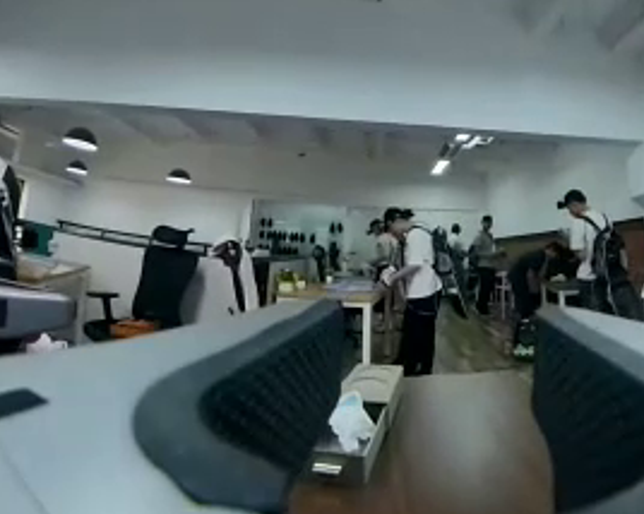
- Checking: how far is pixel (527, 462) from my camera right now?
A) 0.57 metres
B) 0.36 metres
- A)
- Which one is closer up, pixel (594, 73) or pixel (599, 169)?
A) pixel (599, 169)
B) pixel (594, 73)
- B)
- 6 metres: is pixel (366, 347) farther than that from the camera?
A) No
B) Yes
- A)
